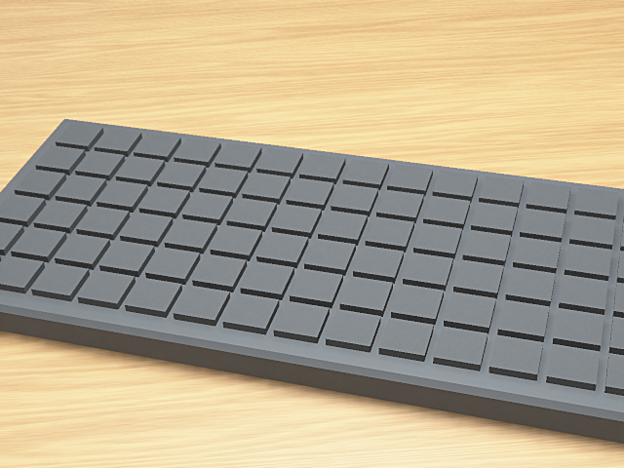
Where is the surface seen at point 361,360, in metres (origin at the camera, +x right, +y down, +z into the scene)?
(0.017, 0.043, 0.375)

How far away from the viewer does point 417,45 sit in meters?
0.58

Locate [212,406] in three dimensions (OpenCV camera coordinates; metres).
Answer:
(-0.035, 0.060, 0.380)

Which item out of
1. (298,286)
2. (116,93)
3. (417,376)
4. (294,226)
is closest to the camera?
(417,376)

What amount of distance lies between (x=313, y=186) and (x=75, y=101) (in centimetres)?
16.1

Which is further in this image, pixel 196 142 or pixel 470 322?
pixel 196 142

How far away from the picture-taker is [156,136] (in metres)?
0.49

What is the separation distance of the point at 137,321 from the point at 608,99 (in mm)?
266

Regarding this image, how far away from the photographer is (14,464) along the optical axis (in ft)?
1.19

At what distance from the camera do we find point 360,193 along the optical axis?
448 mm

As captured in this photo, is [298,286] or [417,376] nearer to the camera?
[417,376]

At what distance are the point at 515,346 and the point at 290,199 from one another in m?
0.12

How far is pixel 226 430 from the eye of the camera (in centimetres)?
37.1

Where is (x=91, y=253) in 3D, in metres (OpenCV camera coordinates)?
(-0.086, 0.007, 0.424)

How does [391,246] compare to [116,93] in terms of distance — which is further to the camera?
[116,93]

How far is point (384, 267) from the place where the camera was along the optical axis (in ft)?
1.34

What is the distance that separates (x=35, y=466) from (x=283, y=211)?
141 millimetres

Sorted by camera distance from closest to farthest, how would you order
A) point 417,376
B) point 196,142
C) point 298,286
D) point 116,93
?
point 417,376
point 298,286
point 196,142
point 116,93

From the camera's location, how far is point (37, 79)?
1.870ft

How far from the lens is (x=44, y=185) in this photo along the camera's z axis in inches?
18.18

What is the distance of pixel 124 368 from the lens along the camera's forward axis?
0.40 metres

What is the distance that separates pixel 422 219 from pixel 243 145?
0.302ft

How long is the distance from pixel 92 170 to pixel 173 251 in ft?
0.23
